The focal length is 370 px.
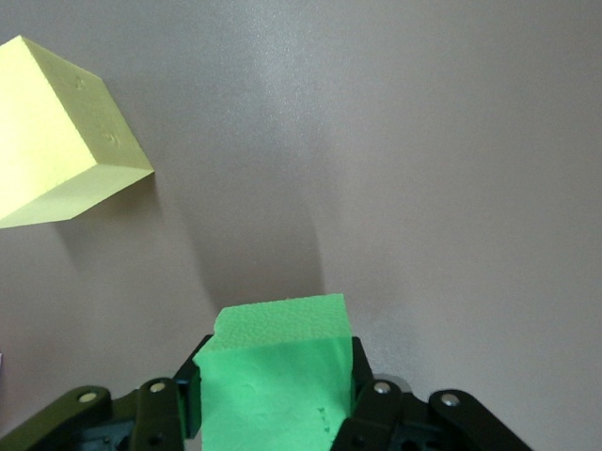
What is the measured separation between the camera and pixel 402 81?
213 millimetres

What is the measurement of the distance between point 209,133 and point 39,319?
157mm

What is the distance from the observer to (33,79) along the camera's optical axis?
0.493 ft

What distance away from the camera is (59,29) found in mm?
206

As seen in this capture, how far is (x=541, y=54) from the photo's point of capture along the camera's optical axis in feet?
0.70

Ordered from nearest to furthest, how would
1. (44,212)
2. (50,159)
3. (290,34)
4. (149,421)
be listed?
(149,421), (50,159), (44,212), (290,34)

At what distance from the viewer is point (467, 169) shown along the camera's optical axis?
219 millimetres

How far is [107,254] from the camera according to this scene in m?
0.22

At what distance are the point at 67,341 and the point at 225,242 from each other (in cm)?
11.9

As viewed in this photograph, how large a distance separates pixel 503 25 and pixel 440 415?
0.22 m

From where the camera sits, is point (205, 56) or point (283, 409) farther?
point (205, 56)

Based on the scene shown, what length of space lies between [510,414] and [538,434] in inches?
0.95

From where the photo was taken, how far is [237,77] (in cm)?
21.1

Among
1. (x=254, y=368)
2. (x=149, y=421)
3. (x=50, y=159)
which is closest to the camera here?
(x=149, y=421)

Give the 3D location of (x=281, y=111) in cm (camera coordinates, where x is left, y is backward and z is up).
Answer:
(1.3, -21.3, 6.9)

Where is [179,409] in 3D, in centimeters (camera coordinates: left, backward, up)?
(3.3, -9.7, -4.8)

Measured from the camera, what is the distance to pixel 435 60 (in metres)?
0.21

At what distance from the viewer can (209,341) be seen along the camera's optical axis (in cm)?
13.3

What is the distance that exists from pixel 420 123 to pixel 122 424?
20.3 centimetres

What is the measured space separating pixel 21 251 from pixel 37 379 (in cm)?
8.2

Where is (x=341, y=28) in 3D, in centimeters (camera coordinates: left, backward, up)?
(-2.2, -20.9, 11.6)

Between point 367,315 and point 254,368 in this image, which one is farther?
point 367,315
